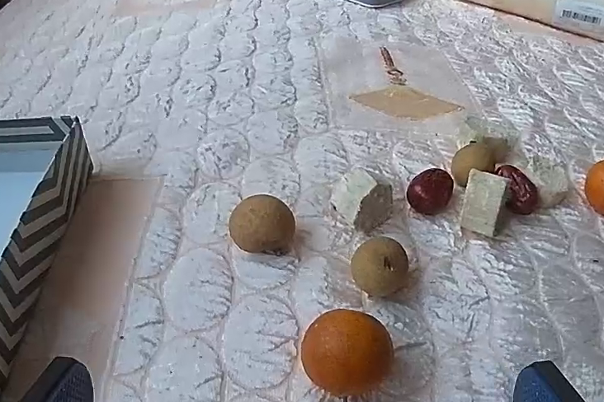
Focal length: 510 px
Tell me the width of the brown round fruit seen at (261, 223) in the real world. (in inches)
1.1 in.
